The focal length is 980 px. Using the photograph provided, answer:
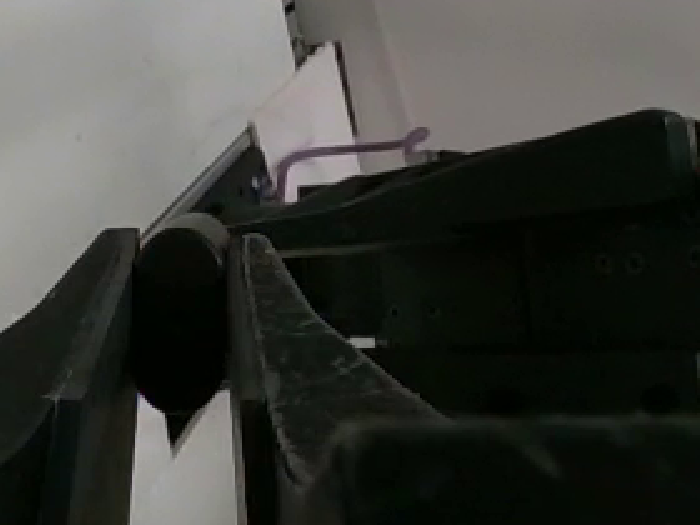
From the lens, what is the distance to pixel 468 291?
0.843 feet

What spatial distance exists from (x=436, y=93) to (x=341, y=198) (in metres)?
0.62

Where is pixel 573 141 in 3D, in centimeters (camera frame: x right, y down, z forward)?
(5.0, -2.8, 22.9)

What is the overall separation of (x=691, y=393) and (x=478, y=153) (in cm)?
7.1

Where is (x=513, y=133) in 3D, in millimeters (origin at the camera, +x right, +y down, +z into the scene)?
(142, -115, 880)

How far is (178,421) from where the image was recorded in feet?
1.96

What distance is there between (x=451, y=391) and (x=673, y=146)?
7.4cm

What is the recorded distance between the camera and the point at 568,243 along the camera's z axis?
0.24 meters

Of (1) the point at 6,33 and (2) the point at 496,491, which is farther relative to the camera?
(1) the point at 6,33

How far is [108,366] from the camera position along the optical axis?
0.10 meters

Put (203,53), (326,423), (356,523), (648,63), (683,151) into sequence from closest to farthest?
(356,523) < (326,423) < (683,151) < (203,53) < (648,63)

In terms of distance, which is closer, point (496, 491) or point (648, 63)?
point (496, 491)

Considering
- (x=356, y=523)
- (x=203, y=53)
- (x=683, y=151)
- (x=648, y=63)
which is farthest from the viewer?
(x=648, y=63)

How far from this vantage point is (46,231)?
469 mm

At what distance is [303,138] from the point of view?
78.8 centimetres

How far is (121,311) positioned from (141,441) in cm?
46.2

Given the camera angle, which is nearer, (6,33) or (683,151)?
(683,151)

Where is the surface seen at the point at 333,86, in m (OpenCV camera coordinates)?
(-0.015, -0.156, 0.861)

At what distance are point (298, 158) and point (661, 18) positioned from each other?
31.5cm

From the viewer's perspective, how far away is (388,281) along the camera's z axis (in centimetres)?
27.3

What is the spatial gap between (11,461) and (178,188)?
0.55m

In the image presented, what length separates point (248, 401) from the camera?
0.280 ft

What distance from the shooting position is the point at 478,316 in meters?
0.26
